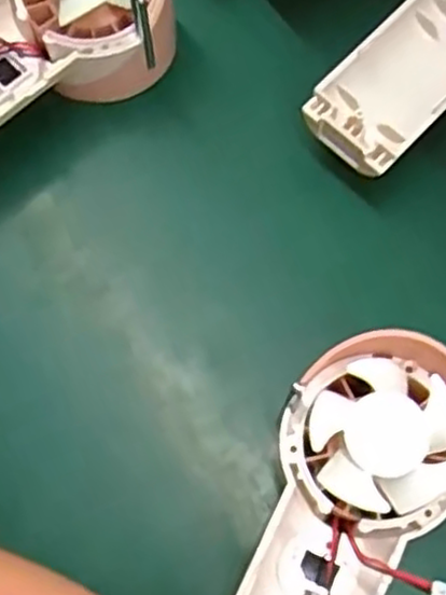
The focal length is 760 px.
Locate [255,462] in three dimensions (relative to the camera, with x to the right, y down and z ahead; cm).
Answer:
(1.2, 6.0, 27.3)

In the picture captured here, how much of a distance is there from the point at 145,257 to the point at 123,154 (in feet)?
0.162

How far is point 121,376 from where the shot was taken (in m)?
0.284

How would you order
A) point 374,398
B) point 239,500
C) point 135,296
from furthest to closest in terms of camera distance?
point 135,296 > point 239,500 > point 374,398

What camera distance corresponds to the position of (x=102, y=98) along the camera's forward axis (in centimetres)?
32.2

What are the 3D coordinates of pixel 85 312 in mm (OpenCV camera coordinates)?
(-51, 6, 294)

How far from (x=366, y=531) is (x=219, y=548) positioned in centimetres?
5.3

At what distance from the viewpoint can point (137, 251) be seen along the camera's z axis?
0.305 metres

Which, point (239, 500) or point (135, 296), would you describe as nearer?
point (239, 500)

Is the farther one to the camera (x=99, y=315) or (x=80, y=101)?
(x=80, y=101)

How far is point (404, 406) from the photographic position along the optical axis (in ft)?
0.766

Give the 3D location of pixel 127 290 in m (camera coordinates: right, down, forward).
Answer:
(-0.036, -0.002, 0.299)

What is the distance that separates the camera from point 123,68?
1.011ft

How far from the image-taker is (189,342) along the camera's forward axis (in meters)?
0.292

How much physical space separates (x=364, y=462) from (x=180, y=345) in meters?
0.091

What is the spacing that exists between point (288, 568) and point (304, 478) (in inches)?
1.14

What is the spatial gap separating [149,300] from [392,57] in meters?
0.138

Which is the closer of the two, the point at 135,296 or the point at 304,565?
the point at 304,565

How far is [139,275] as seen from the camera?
30.1 centimetres

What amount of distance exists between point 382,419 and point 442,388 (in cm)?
2.2

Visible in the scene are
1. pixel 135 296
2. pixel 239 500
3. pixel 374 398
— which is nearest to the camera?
pixel 374 398

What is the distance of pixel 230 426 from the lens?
0.279 m

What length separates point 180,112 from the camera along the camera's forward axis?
33.0 centimetres
